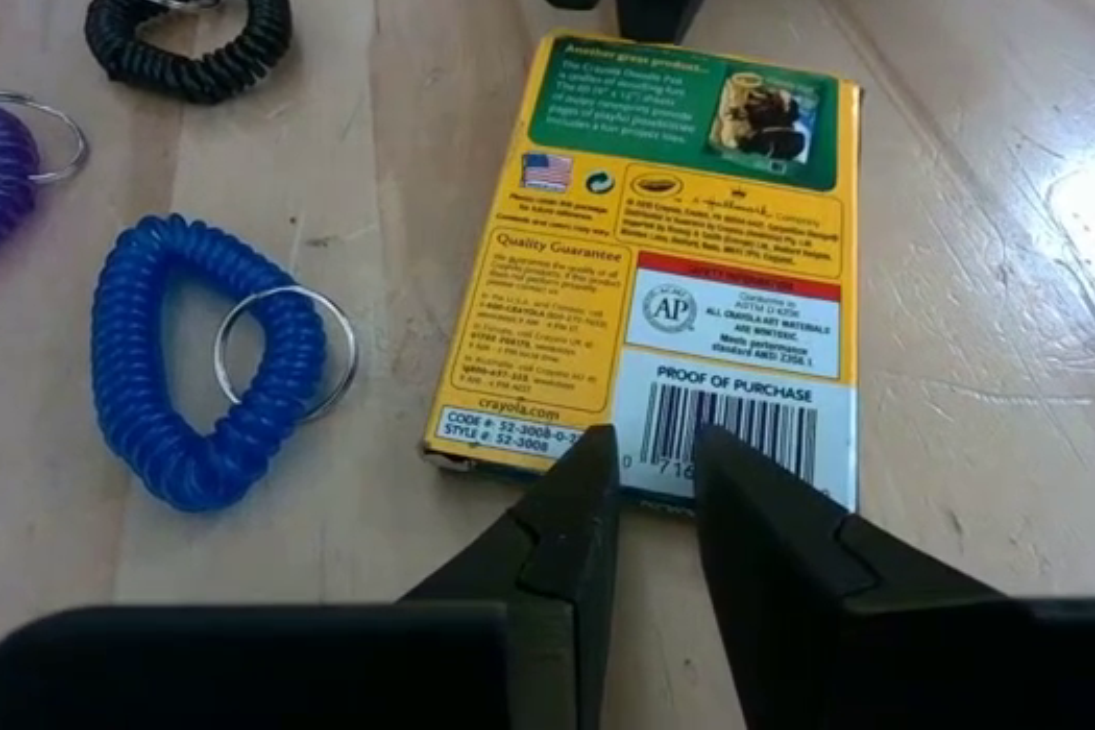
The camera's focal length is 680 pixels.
Across, is the narrow yellow crayon box bigger than 3 cm?
Yes.
How far into the scene is the narrow yellow crayon box, counting from the camera? (Unit: centimeters)
Approximately 12.7 cm.
